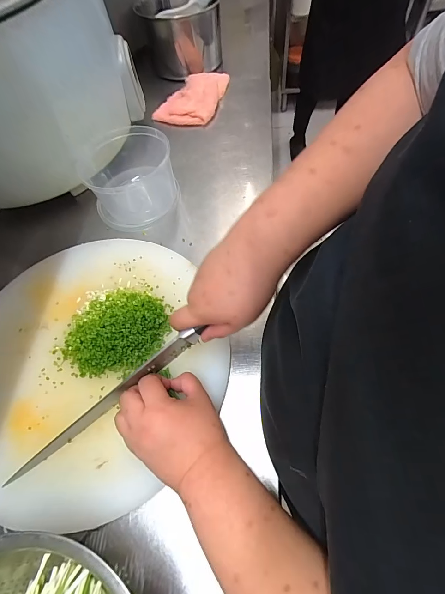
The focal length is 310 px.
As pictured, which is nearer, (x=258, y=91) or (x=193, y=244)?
(x=193, y=244)

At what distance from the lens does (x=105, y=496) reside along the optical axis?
0.325 metres

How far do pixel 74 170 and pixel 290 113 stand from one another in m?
1.828

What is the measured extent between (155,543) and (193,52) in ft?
3.192

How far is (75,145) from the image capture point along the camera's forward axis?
19.15 inches

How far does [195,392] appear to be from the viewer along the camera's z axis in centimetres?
33.1

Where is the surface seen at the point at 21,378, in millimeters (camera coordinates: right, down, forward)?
(-257, 104, 393)

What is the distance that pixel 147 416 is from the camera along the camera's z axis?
29.4 centimetres

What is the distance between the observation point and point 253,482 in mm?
278

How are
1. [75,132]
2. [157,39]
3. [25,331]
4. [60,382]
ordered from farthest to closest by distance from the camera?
[157,39] > [75,132] > [25,331] > [60,382]

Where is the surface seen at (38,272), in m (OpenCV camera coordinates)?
(-0.281, -0.037, 0.470)

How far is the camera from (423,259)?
14.3 cm

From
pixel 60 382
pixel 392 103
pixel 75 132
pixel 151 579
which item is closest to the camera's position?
pixel 392 103

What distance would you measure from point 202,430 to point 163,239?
0.307 m

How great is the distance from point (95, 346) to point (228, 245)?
0.721ft

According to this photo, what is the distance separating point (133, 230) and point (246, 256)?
1.041 ft

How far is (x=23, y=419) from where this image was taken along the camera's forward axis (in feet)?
1.212

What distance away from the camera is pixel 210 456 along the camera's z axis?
28.5cm

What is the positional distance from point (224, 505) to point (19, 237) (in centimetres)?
61.9

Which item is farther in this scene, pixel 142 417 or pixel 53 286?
pixel 53 286

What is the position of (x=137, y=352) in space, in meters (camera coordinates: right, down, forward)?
(-0.106, 0.069, 0.383)

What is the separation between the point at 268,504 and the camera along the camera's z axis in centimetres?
26.7

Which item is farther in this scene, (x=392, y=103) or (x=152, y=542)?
(x=152, y=542)
